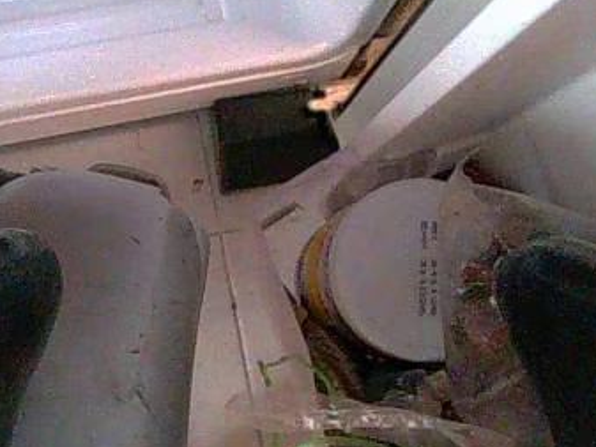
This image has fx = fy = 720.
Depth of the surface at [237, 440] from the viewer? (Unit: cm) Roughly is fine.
51 cm.
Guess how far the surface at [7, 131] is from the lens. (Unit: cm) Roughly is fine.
40 cm.
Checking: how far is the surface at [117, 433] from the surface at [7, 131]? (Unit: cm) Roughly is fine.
33 cm.
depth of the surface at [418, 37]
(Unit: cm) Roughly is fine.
29 cm.
